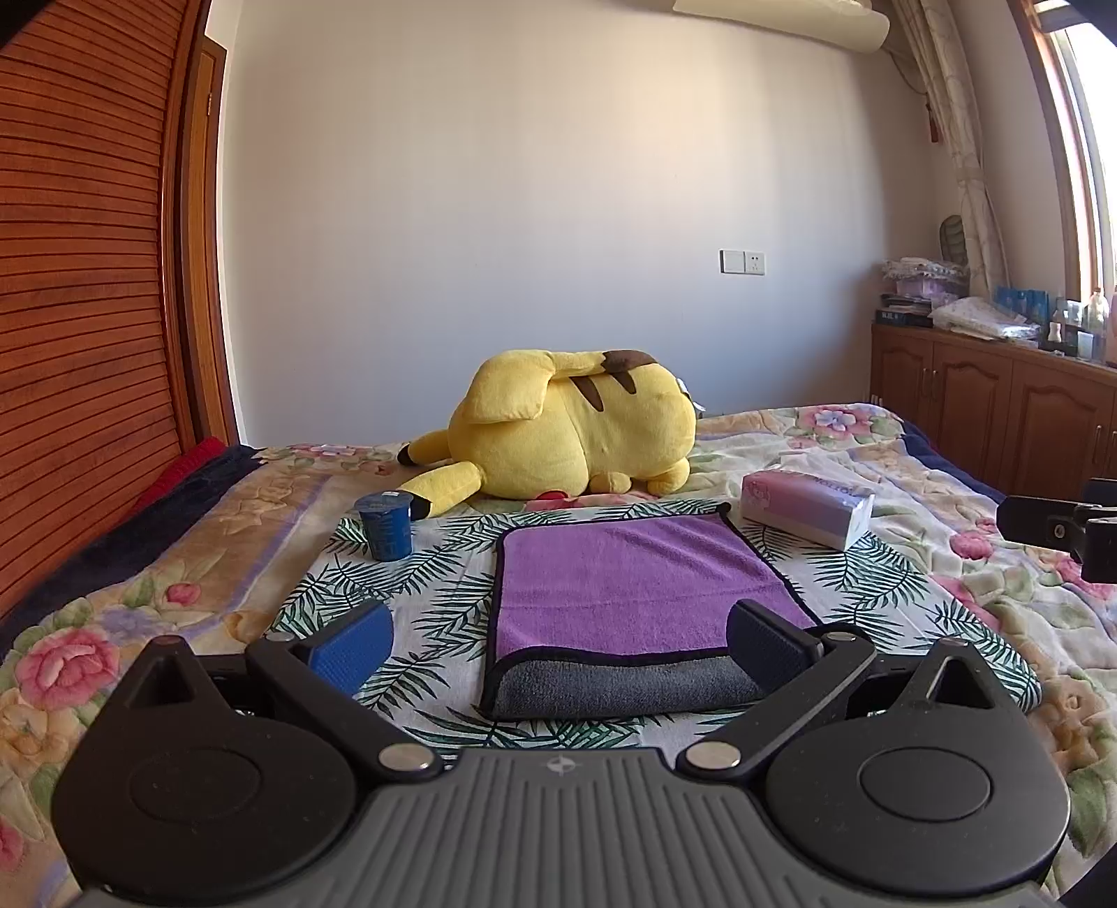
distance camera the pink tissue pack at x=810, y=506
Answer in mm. 539 mm
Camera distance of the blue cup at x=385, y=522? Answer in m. 0.527 m
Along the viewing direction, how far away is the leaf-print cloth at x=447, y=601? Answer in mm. 468 mm
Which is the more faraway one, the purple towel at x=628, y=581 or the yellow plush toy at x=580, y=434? the yellow plush toy
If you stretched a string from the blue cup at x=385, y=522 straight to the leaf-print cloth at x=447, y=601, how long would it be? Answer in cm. 12.0 cm
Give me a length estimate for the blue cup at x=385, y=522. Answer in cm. 7.6 cm
